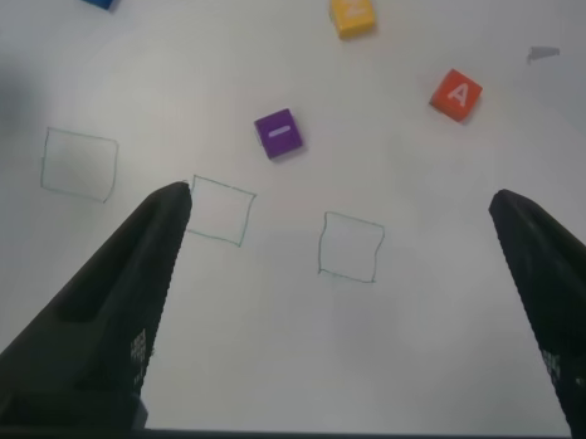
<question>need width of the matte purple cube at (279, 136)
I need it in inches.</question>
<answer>1.1 inches</answer>
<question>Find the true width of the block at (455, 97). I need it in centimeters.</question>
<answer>3.1 centimeters</answer>
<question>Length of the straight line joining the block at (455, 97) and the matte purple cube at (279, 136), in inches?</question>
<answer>5.7 inches</answer>
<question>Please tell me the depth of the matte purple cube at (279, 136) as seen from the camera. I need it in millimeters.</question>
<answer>318 millimeters</answer>
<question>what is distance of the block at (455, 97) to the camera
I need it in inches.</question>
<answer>12.8 inches</answer>
